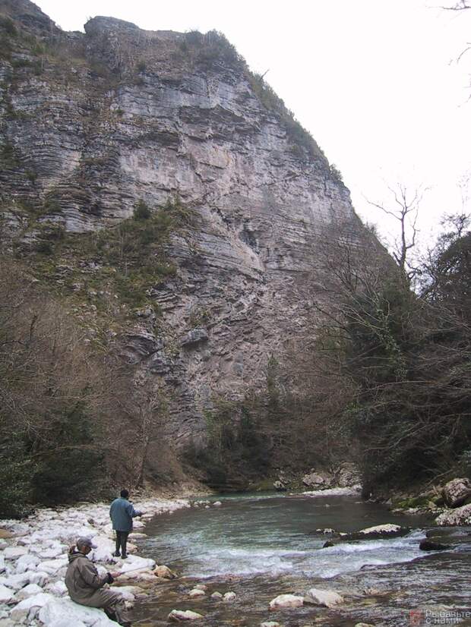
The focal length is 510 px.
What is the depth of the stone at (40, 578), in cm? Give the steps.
Endpoints: (29, 579), (48, 579)
Actual size ≈ 25.2 cm
Size in the image = 48 − 29 = 19 px
Depth = focal length × actual size / size in the image = 510 × 25.2 / 19 = 676.4 cm
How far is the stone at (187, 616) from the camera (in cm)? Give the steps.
Endpoints: (167, 615), (202, 617)
Actual size ≈ 38.0 cm
Size in the image = √((202 − 167)² + (617 − 615)²) = 35 px
Depth = focal length × actual size / size in the image = 510 × 38.0 / 35 = 553.7 cm
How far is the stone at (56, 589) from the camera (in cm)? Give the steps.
Endpoints: (46, 588), (67, 588)
Actual size ≈ 25.7 cm
Size in the image = 67 − 46 = 21 px
Depth = focal length × actual size / size in the image = 510 × 25.7 / 21 = 624.1 cm
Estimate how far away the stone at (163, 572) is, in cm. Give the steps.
Endpoints: (153, 571), (177, 576)
Actual size ≈ 37.5 cm
Size in the image = √((177 − 153)² + (576 − 571)²) = 25 px
Depth = focal length × actual size / size in the image = 510 × 37.5 / 25 = 765.0 cm
